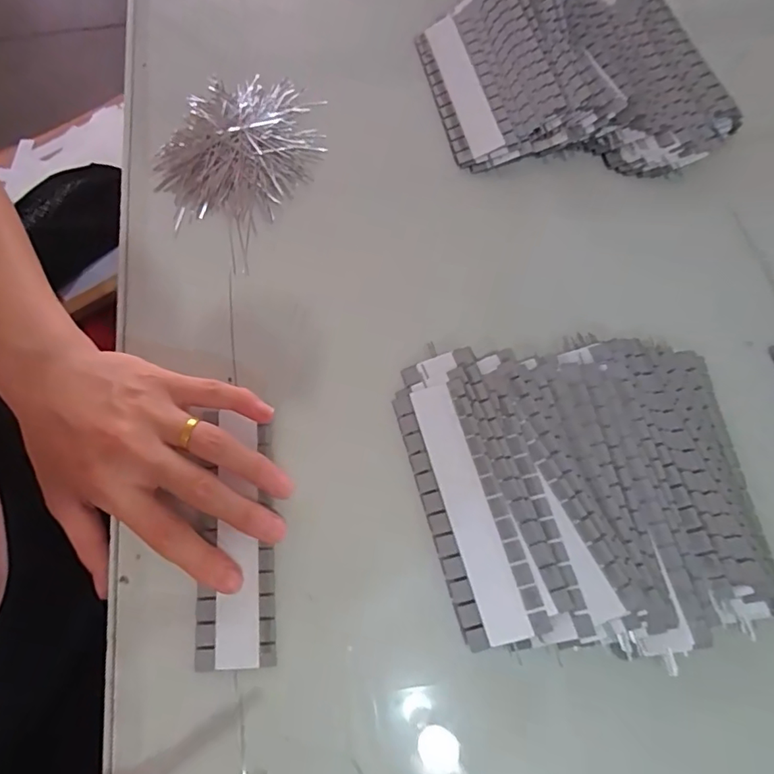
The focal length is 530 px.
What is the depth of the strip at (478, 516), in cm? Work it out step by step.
Edge pixels: (428, 386), (512, 643)
Actual size ≈ 13.8 cm
Size in the image = √((512 - 428)² + (643 - 386)²) = 270 px
Distance = focal length × actual size / size in the image = 530 × 13.8 / 270 = 27.1 cm
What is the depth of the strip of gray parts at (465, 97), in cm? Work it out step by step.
Edge pixels: (435, 23), (492, 156)
Actual size ≈ 10.2 cm
Size in the image = √((492 - 435)² + (156 - 23)²) = 145 px
Distance = focal length × actual size / size in the image = 530 × 10.2 / 145 = 37.3 cm
